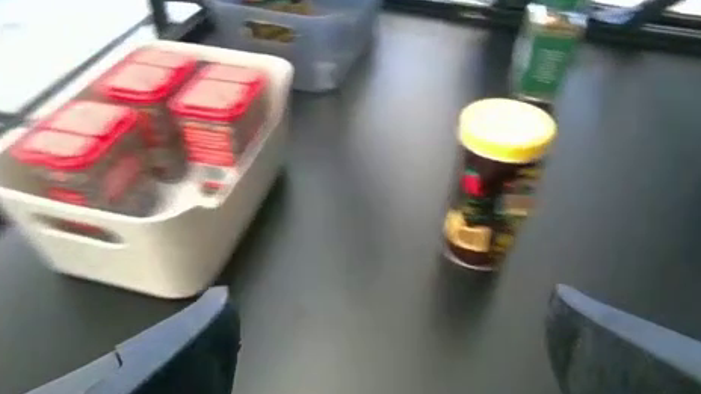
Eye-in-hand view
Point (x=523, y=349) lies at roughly thirty centimetres from the camera.
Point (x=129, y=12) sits two hundred fifty-three centimetres from the camera.
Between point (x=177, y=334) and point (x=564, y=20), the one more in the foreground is point (x=177, y=334).
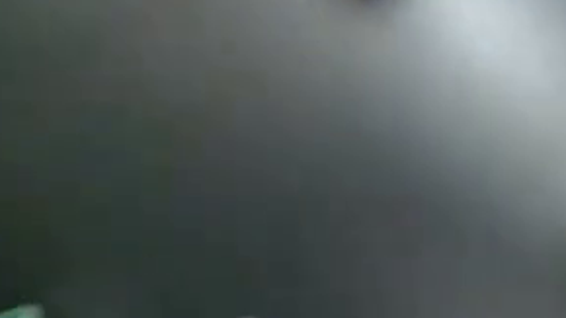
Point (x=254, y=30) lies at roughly thirty-three centimetres from the camera.
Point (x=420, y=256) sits thirty-one centimetres from the camera.
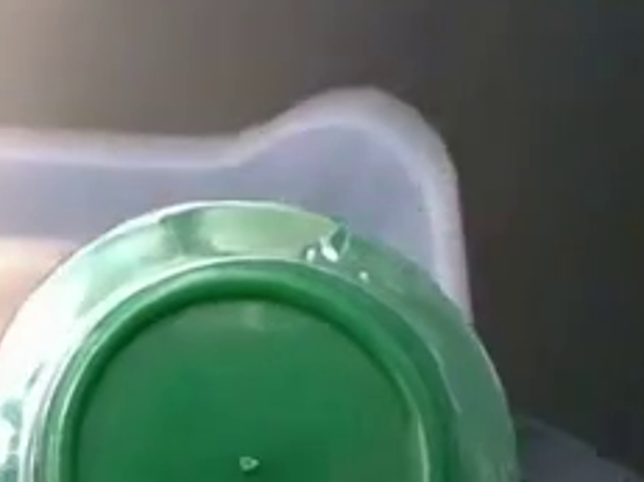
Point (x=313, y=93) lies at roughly twenty-nine centimetres from the camera.
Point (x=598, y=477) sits eight centimetres from the camera.
